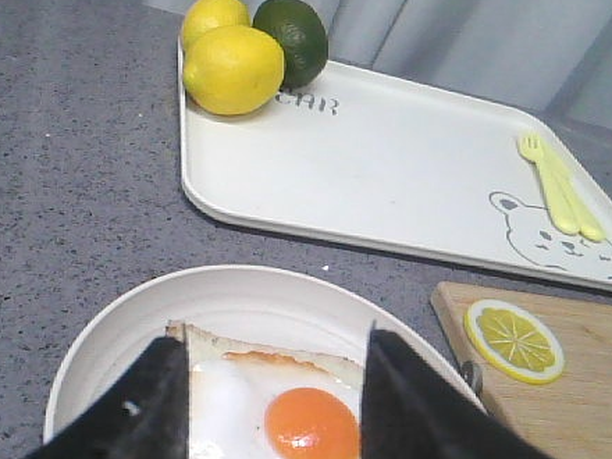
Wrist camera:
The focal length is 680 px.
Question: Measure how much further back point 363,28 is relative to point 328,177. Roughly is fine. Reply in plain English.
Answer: About 8 inches further away.

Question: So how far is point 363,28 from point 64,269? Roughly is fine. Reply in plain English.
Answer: Best guess: 18 inches.

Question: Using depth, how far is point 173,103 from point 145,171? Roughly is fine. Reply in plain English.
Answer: ~4 inches

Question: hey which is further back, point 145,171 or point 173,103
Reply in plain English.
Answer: Point 173,103 lies farther out.

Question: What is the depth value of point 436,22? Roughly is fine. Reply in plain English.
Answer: The depth is 28 inches.

